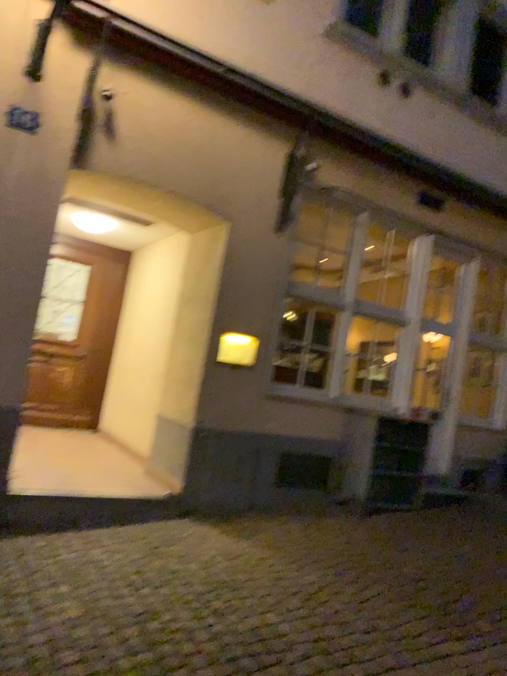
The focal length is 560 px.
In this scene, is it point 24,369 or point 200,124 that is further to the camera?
point 200,124

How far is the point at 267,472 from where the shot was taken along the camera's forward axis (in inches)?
194

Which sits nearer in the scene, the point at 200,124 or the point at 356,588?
the point at 356,588

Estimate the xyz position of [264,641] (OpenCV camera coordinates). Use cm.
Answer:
(5, 140, 254)

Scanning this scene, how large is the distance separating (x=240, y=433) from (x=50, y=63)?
10.6 feet

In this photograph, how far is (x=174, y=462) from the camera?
474 cm

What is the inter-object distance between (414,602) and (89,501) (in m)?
2.44

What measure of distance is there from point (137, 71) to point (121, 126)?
0.48m

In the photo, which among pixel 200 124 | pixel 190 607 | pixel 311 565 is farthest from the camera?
pixel 200 124

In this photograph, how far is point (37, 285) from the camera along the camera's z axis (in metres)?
4.14

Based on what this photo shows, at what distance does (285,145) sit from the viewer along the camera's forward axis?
4949mm

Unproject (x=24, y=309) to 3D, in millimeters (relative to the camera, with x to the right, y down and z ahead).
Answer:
(-1640, -156, 4031)

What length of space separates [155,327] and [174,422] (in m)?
0.84

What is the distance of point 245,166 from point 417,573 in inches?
135

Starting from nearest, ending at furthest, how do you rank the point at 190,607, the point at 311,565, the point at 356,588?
the point at 190,607 → the point at 356,588 → the point at 311,565

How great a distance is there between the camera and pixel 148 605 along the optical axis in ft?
9.45

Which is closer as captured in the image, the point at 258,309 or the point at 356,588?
the point at 356,588

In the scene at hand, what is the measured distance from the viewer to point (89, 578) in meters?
3.16

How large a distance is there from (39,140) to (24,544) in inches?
109

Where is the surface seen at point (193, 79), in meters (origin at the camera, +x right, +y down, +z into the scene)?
(-0.49, -2.05, 4.59)

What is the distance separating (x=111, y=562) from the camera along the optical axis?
338 cm

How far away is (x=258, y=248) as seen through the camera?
194 inches

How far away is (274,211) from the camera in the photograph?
16.3 ft
